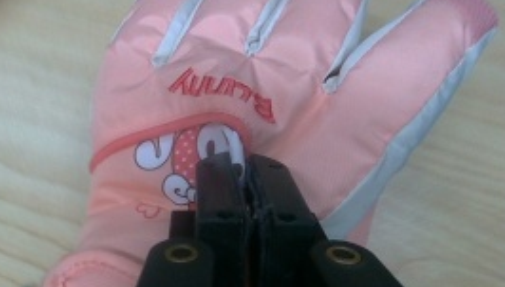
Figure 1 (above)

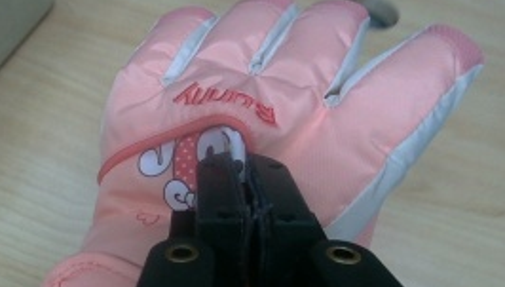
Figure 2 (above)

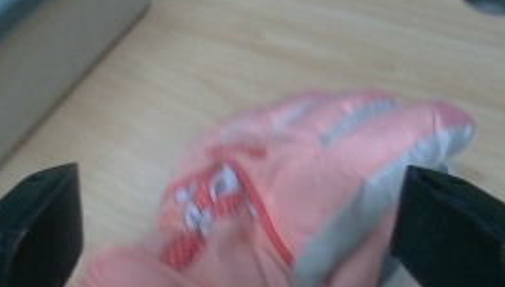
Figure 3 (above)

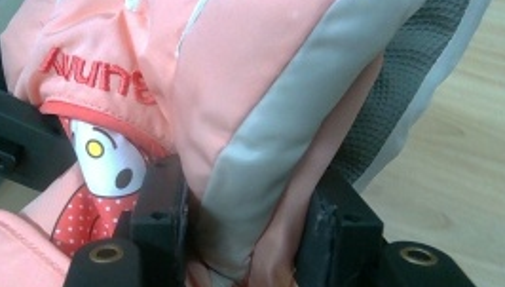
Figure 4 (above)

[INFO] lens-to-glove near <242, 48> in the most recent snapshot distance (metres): 0.07
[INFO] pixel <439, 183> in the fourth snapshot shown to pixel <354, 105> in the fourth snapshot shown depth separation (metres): 0.18
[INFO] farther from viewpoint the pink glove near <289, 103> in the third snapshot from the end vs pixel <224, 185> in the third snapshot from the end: pink glove near <289, 103> in the third snapshot from the end
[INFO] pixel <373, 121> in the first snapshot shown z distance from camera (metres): 0.13
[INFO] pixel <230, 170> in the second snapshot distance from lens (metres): 0.10
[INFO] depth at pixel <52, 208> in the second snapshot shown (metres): 0.23
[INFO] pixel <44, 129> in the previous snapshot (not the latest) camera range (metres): 0.28
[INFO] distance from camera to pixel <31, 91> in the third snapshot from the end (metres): 0.27
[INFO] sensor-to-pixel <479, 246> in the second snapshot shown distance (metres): 0.27
